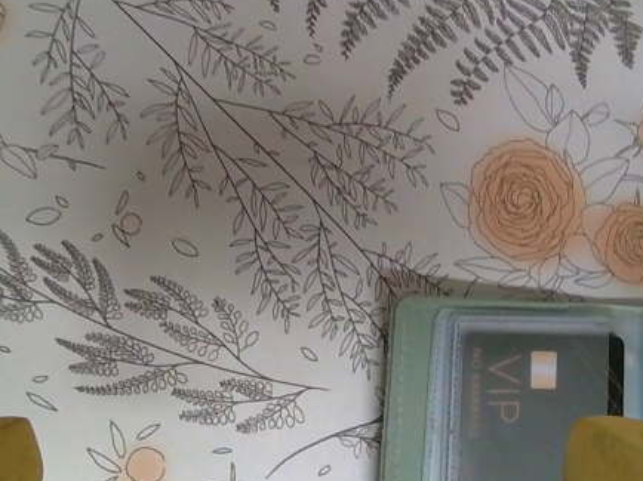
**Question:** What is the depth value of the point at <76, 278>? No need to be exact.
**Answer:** around 159mm

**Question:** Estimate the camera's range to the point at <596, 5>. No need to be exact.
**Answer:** around 194mm

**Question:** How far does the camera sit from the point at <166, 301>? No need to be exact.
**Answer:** around 163mm

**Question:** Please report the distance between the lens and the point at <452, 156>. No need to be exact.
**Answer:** around 181mm

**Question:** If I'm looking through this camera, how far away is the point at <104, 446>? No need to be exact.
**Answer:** around 158mm

